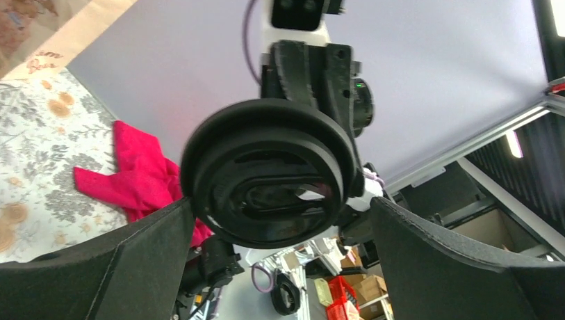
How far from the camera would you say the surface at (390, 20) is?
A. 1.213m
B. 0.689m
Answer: B
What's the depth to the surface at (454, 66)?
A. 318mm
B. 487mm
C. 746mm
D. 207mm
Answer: C
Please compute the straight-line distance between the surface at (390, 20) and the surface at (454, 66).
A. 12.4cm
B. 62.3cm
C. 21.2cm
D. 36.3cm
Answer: C
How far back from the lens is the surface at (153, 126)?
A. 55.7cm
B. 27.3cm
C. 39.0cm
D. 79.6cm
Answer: D
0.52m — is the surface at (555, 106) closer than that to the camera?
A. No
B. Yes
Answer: A
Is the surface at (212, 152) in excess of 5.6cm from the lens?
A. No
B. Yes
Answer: B
